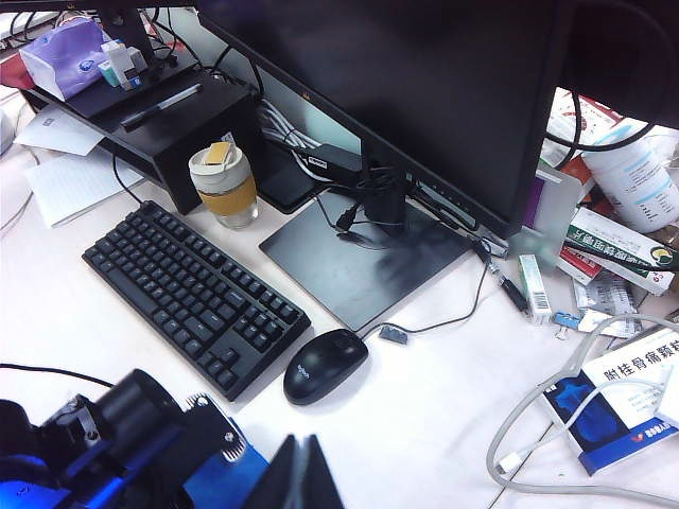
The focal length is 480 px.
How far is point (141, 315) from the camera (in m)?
0.656
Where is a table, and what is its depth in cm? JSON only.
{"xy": [424, 425], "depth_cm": 53.0}
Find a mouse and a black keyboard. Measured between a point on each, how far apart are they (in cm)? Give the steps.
Mouse: at (326, 366), depth ≈ 55.8 cm
Black keyboard: at (193, 294), depth ≈ 64.9 cm
Difference in the image plane ≈ 19.7 cm
Depth difference = 64.9 - 55.8 = 9.1 cm
Distance = sqrt(difference in the image plane^2 + depth difference^2) = sqrt(19.7^2 + 9.1^2) = 21.7 cm
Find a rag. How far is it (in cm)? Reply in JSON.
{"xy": [228, 478], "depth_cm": 49.7}
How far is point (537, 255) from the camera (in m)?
0.628
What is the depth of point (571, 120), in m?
0.653
